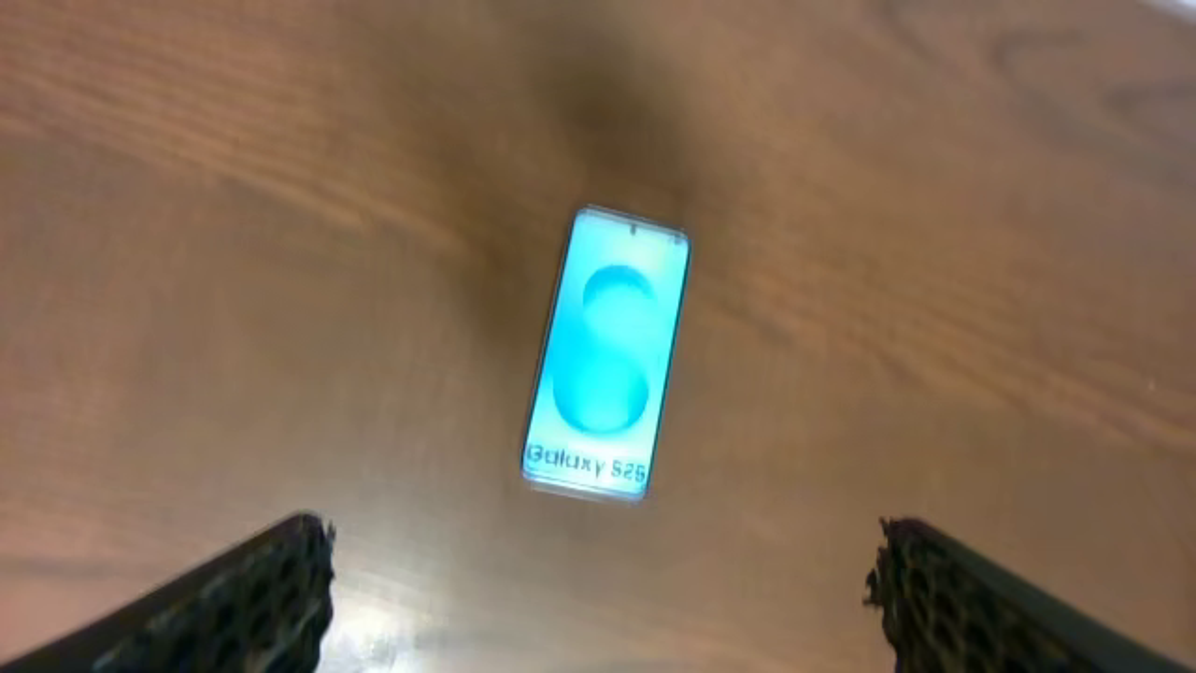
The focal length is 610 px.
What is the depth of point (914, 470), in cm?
36.3
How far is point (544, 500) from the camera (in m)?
0.32
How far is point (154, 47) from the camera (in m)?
0.31
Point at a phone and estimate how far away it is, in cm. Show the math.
Position in the image: (625, 268)
Edges: (580, 493), (633, 218)
Size in pixels = √((633 - 580)² + (493 - 218)²) = 280 px
True size ≈ 15.2 cm
Distance = focal length · true size / size in pixels = 610 · 15.2 / 280 = 33.1 cm
